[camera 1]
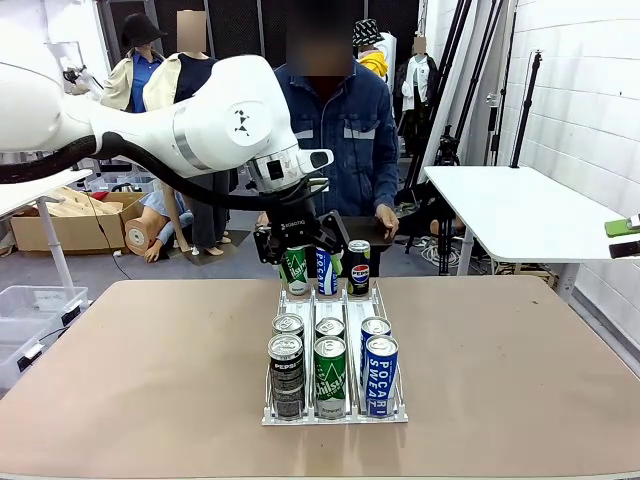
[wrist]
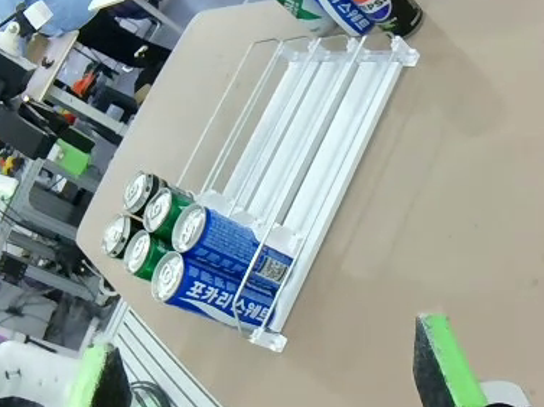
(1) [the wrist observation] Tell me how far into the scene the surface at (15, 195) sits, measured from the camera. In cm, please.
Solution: 241.2
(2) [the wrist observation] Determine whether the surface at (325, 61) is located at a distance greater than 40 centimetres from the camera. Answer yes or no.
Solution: yes
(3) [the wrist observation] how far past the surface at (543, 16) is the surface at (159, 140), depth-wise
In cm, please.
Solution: 52.3
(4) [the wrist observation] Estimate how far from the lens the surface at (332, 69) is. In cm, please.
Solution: 68.8
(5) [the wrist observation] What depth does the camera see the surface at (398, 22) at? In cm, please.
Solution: 59.8
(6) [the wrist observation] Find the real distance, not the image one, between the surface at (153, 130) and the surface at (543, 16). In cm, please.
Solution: 77.5
